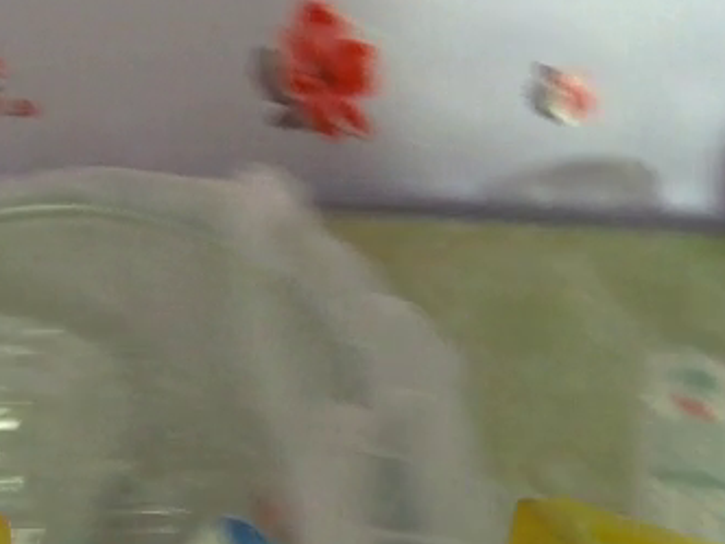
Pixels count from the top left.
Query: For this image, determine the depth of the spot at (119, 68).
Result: 605 mm
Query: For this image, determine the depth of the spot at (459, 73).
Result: 557 mm
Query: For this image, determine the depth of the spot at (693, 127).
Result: 558 mm
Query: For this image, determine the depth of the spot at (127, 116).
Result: 641 mm
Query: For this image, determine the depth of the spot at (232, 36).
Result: 564 mm
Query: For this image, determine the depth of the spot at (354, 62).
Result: 563 mm
